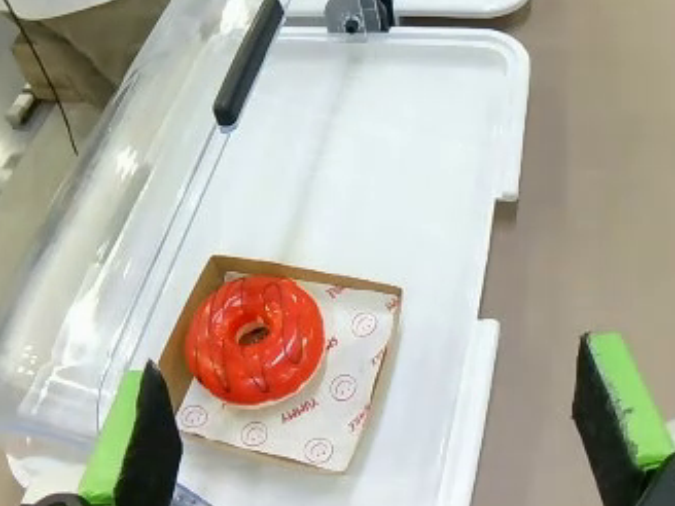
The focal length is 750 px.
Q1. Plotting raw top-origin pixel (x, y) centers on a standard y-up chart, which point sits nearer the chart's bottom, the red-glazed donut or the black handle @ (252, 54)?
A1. the black handle

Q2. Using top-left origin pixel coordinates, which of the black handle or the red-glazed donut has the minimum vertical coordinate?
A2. the black handle

